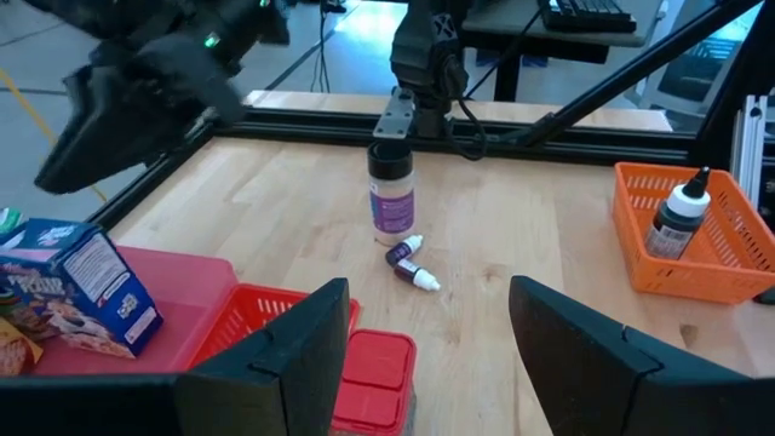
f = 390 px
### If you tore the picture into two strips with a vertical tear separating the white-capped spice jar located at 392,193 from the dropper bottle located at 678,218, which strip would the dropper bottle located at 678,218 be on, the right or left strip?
right

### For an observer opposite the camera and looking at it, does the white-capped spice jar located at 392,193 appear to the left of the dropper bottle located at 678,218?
no

